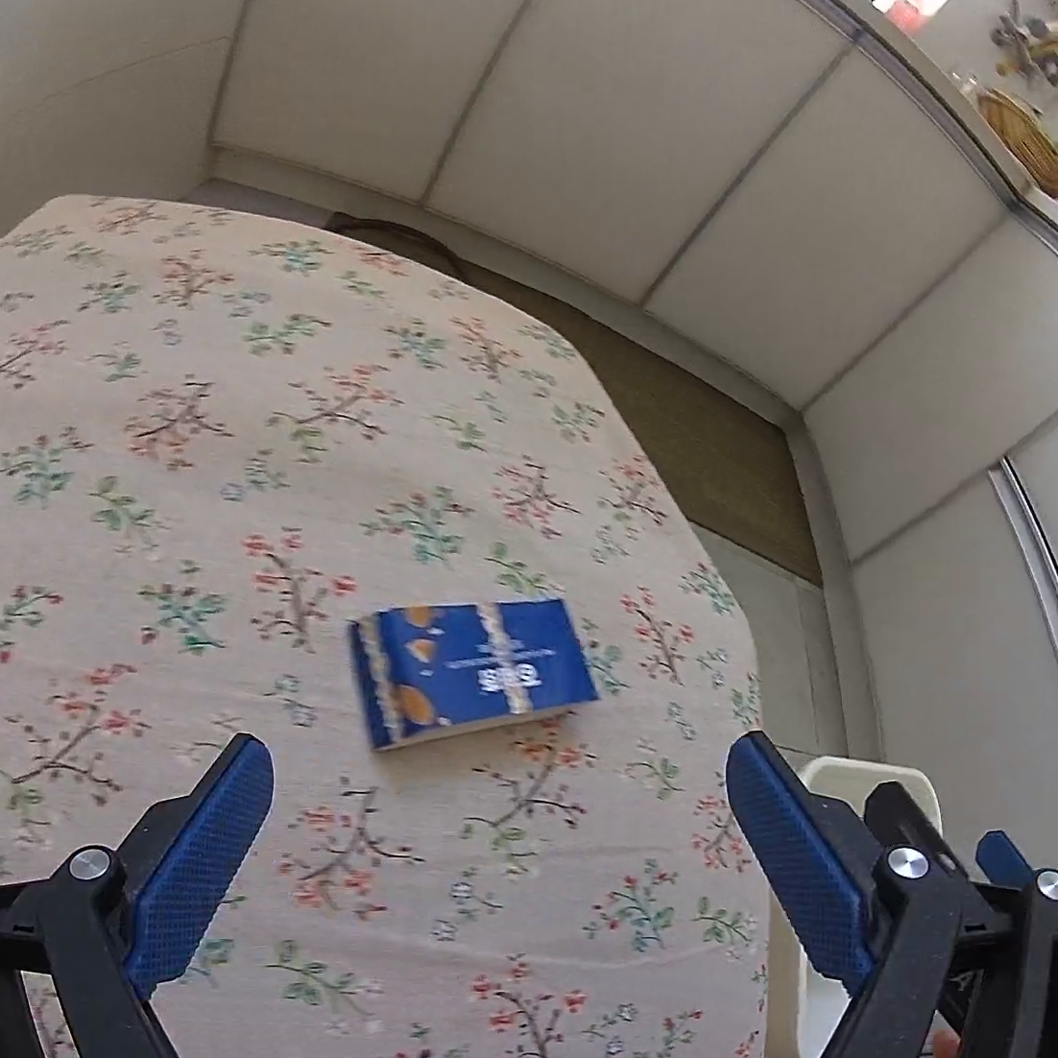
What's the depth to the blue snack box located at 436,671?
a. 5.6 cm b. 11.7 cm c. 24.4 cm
c
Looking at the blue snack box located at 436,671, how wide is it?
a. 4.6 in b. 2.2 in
b
